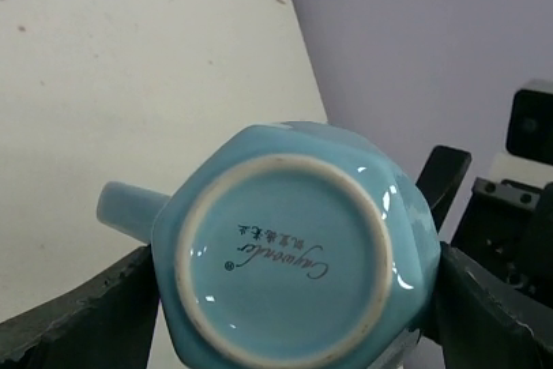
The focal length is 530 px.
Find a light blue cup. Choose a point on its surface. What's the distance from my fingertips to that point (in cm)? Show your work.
Where the fingertips would meet: at (295, 278), depth ≈ 14.8 cm
Light blue cup: at (296, 247), depth ≈ 11.7 cm
Ahead = object depth - fingertip depth = 11.7 - 14.8 = -3.1 cm
Right of the fingertips ≈ 0.2 cm
Down from the fingertips ≈ -1.2 cm
Distance = √(ahead² + right² + down²) = √((-3.1)² + 0.2² + (-1.2)²) = 3.3 cm
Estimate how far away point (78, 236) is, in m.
0.412
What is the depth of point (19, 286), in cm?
36.0
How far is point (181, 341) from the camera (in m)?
0.118
